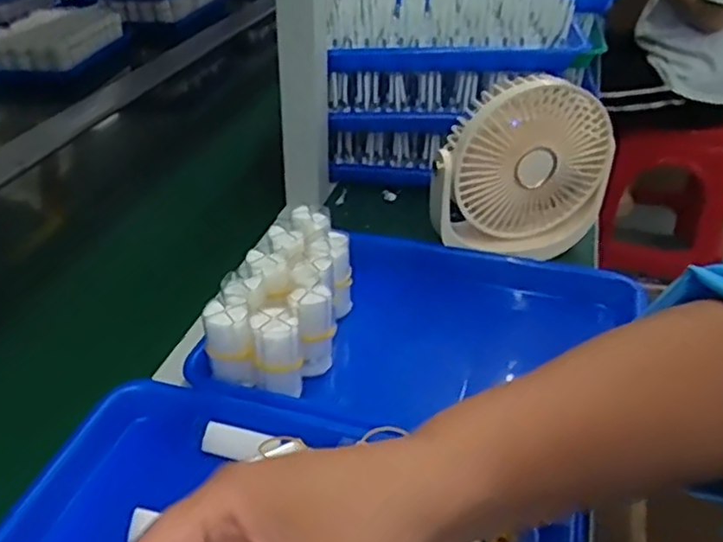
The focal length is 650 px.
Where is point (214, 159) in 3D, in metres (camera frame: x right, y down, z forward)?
(-0.242, -0.182, 1.060)

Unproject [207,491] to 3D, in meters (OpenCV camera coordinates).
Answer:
(-0.053, 0.076, 0.217)

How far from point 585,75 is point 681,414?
2.736 feet

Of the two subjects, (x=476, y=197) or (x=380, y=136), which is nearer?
(x=476, y=197)

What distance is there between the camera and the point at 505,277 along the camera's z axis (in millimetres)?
623

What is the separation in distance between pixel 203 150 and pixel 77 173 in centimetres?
104.3

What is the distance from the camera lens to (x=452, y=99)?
0.766m

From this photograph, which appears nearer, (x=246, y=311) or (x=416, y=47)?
(x=246, y=311)

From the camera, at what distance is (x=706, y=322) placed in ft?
1.023

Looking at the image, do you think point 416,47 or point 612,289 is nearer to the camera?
point 612,289

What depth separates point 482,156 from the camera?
0.602 meters

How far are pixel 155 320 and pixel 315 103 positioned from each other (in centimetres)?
53.2

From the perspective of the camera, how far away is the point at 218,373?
49.7cm

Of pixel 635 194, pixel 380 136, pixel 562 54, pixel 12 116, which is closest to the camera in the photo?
pixel 562 54

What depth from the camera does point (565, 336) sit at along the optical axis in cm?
61.8

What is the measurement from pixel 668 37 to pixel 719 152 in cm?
35.9

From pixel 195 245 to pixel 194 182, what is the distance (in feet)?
0.342

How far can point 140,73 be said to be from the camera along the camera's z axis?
4.480 ft

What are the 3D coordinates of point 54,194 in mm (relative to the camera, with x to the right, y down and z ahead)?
(-943, -238, 1928)

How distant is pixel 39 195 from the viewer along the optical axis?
75.60 inches

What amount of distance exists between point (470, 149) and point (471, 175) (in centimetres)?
2.8

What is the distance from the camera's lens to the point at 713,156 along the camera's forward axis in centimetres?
180.9

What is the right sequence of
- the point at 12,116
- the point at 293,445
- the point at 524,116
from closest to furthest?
the point at 293,445 → the point at 524,116 → the point at 12,116
